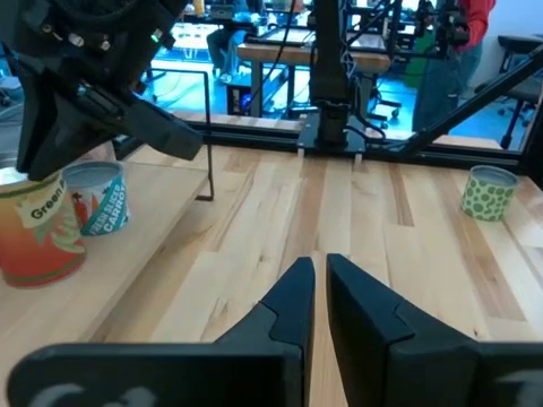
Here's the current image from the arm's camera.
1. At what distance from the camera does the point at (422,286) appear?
Estimated at 397 millimetres.
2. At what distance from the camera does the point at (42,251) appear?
Estimated at 309 millimetres.
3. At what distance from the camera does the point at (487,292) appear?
Estimated at 390 millimetres.
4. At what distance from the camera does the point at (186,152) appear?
Estimated at 264 millimetres.
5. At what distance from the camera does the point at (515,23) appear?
Estimated at 3598 millimetres.
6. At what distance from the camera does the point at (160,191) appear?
Estimated at 475 millimetres.
